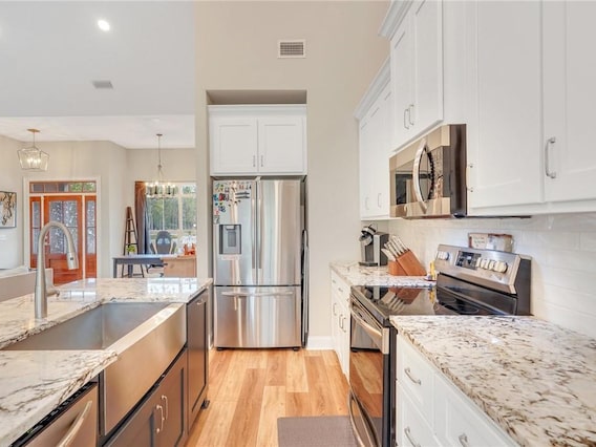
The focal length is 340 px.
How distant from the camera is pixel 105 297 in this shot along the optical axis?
1.81 meters

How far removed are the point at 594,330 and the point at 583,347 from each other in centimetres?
13

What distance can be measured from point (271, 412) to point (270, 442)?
309 millimetres

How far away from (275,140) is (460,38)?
2.32m

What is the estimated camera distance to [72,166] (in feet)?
22.7

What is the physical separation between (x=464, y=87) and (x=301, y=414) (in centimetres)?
216

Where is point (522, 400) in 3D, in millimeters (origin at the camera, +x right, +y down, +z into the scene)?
(501, 396, 777)

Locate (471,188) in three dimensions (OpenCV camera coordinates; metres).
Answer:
(0.68, -0.14, 1.35)

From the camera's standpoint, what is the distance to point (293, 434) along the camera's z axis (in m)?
2.09

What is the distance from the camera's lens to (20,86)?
187 inches

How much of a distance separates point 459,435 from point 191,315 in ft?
4.87

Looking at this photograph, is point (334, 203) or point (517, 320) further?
point (334, 203)

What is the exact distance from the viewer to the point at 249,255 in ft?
11.1

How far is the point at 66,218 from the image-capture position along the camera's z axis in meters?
7.08

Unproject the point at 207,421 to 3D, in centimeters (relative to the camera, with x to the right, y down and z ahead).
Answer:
(-60, 130, 221)

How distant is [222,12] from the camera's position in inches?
132

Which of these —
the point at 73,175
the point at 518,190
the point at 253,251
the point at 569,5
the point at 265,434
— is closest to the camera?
the point at 569,5

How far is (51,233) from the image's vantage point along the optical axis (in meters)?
7.12

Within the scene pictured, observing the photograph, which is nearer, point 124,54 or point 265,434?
point 265,434

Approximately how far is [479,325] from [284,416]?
5.08 ft

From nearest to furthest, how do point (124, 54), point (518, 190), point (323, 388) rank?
point (518, 190), point (323, 388), point (124, 54)

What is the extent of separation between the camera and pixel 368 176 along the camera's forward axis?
307cm

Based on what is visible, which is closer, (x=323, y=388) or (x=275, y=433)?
(x=275, y=433)
